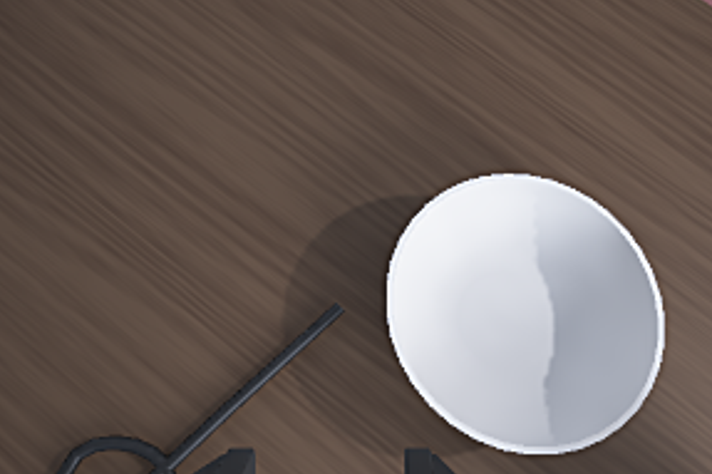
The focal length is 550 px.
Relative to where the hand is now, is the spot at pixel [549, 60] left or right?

Right.

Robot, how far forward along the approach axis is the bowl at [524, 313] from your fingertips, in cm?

Around 16.1 cm.

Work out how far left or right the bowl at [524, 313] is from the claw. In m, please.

0.086 m to the right.

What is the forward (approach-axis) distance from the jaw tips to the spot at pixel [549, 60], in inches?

Around 9.9 in.

